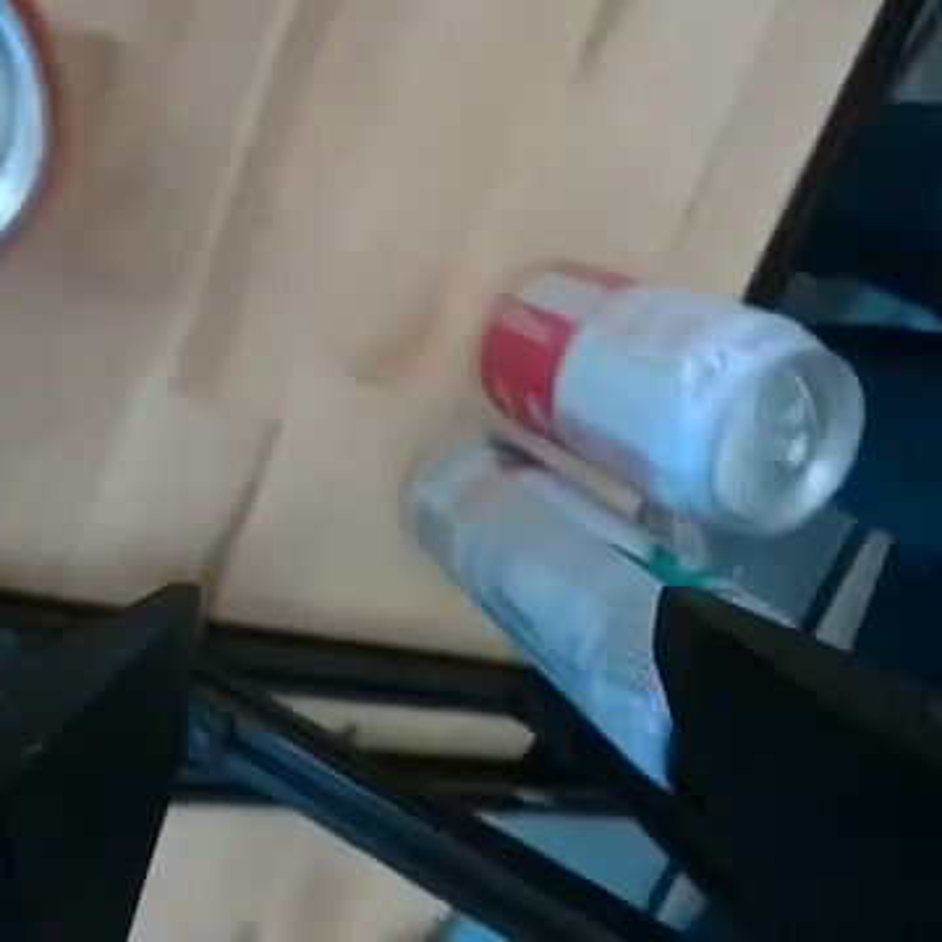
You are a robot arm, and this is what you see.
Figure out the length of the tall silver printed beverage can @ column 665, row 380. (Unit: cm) 13.3
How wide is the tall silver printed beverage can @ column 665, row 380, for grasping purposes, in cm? 6.0
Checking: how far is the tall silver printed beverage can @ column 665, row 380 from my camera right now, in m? 0.243
